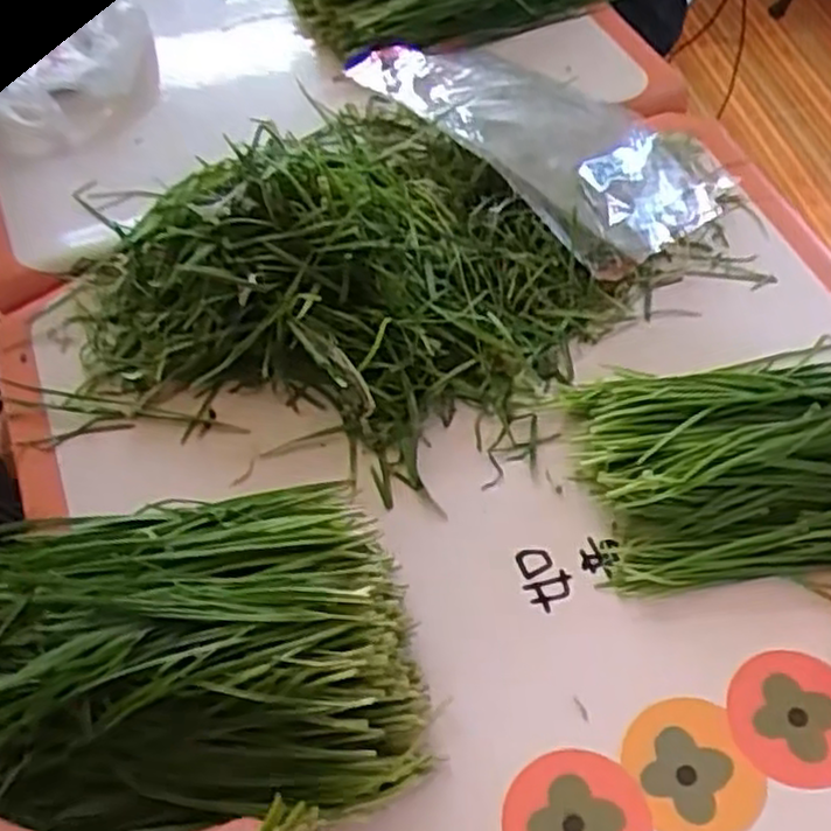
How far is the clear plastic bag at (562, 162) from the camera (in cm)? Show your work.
Edges: (393, 46), (654, 255)
Real span ≈ 34.9 cm
Apparent span = √((654 − 393)² + (255 − 46)²) = 334 px
Focal length ≈ 850 px
Distance from the camera = focal length × real span / apparent span = 850 × 34.9 / 334 = 88.8 cm
